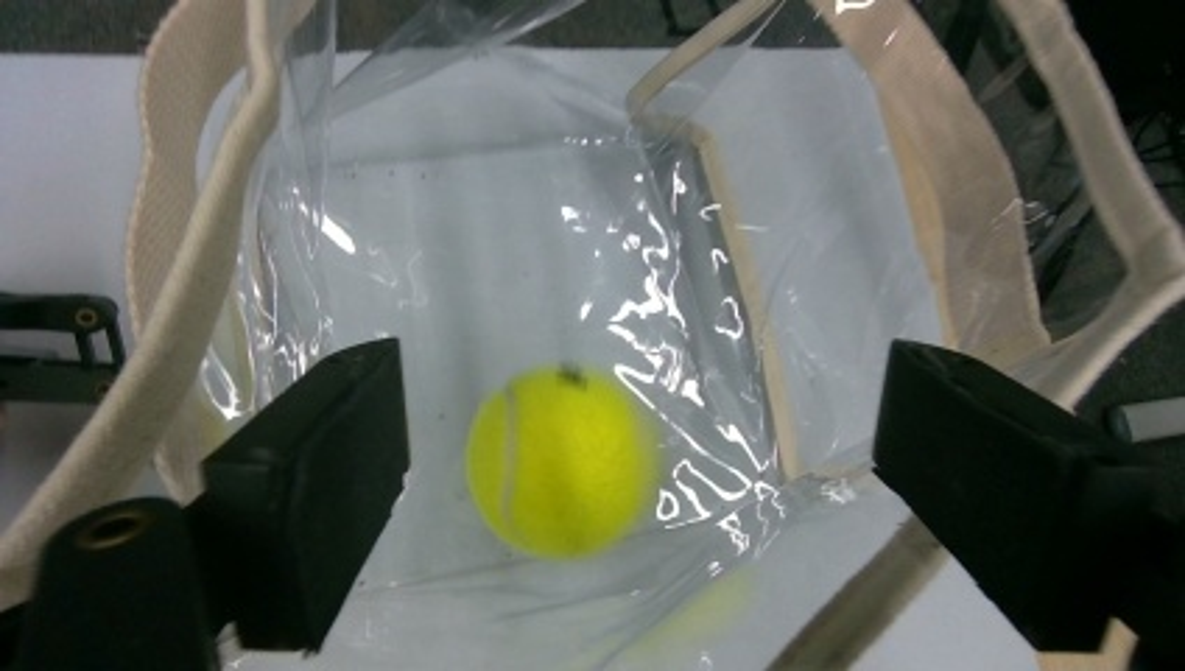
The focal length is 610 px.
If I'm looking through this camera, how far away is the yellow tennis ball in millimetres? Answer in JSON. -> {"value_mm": 275}
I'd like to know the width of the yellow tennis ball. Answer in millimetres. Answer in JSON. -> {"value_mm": 92}
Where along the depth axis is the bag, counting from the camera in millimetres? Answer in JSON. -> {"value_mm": 309}
